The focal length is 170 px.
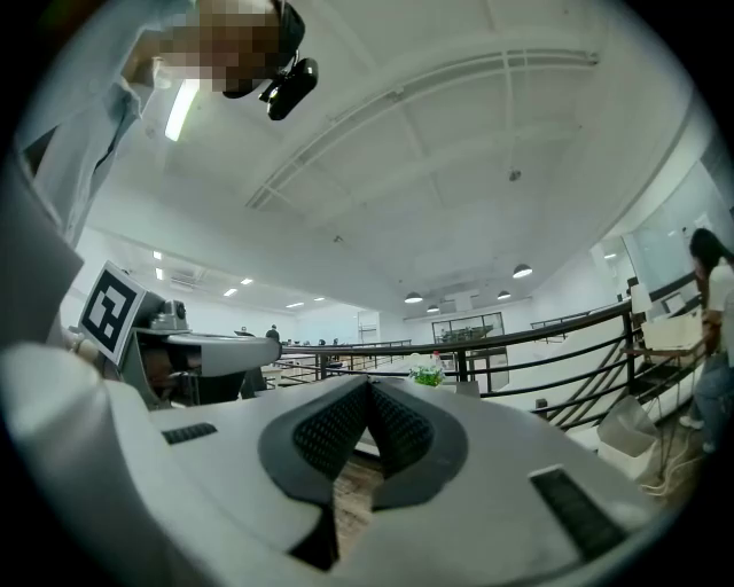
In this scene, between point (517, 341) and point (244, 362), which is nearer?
point (244, 362)

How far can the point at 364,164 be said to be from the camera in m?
2.318

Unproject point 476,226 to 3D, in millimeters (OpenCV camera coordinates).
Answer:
(2604, -1533, 3615)

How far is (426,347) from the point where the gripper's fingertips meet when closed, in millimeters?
1299

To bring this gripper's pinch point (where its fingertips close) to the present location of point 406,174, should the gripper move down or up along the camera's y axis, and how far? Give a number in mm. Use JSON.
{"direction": "up", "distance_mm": 1904}

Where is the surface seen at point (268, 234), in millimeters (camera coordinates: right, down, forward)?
(-1879, -1074, 2981)

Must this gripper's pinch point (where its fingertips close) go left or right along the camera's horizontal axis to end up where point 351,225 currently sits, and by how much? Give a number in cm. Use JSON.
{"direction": "left", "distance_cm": 33.9}

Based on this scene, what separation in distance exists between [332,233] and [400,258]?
2142 mm

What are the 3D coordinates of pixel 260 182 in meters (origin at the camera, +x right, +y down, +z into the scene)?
(-1.665, -1.689, 2.214)

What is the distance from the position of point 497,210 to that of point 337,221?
3.492 m

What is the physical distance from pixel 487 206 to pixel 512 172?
160.4 cm

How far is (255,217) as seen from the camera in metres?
2.732

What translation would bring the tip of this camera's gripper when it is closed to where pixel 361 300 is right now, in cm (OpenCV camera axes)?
(-15.5, 25.2, 497.2)

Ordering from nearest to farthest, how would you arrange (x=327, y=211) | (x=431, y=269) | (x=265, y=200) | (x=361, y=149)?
(x=361, y=149), (x=265, y=200), (x=327, y=211), (x=431, y=269)

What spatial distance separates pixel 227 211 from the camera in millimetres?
2365

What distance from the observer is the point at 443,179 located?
2557mm

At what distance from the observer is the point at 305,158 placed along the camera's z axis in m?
1.971

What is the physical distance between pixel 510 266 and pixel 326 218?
19.052 ft

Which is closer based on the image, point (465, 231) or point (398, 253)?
point (465, 231)

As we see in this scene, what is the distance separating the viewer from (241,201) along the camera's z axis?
2.482 meters

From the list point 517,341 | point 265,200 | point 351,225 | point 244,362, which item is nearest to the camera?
point 244,362

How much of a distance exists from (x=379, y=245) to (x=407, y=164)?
224.2 centimetres

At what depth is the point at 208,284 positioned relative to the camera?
5.139 m

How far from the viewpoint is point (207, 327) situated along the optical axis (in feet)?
16.316

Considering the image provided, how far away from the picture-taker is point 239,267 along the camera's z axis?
2693mm

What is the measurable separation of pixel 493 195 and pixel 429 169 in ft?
5.241
